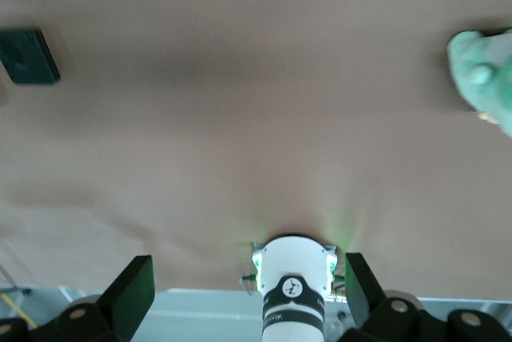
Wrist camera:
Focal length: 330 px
What is the plush toy near (499, 80)'s position relative to the fingertips, in the tool frame in cm?
Answer: Right 25.5 centimetres; up 10.3 centimetres; forward 18.9 centimetres.
